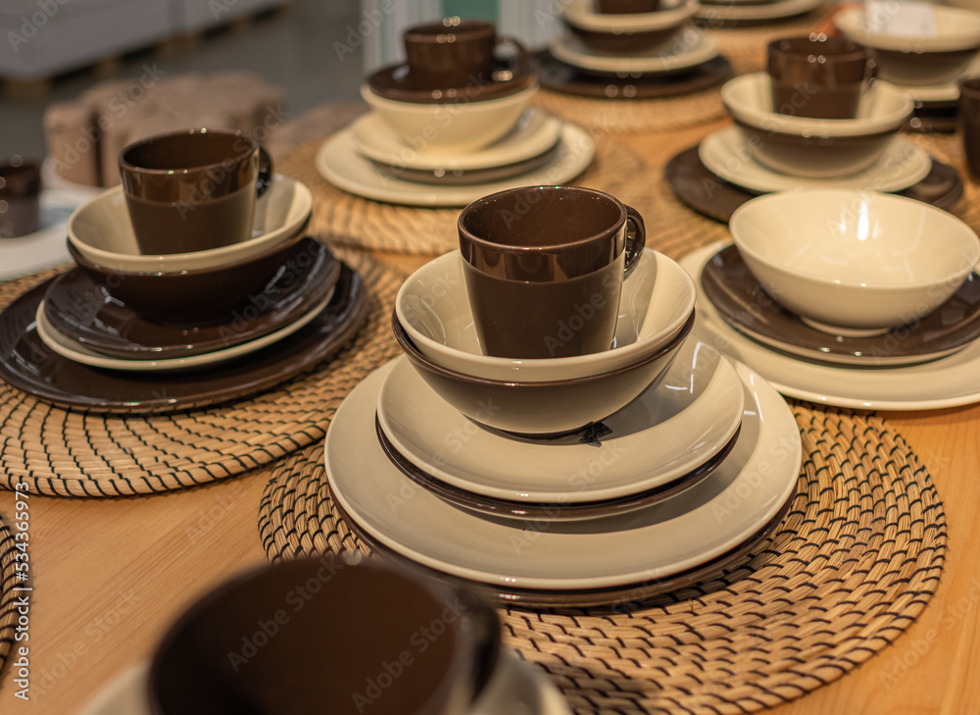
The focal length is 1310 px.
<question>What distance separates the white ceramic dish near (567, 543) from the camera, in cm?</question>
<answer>Approx. 69 cm.</answer>
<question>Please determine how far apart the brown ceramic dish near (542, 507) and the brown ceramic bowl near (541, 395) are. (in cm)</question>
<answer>Approx. 6 cm.</answer>
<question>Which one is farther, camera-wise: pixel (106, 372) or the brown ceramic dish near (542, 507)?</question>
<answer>Pixel (106, 372).</answer>
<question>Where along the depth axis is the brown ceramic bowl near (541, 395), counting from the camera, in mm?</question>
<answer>Approx. 678 mm.</answer>
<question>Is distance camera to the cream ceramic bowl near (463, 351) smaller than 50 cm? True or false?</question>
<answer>False.</answer>
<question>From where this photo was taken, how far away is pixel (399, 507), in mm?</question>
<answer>Approx. 711 mm.</answer>
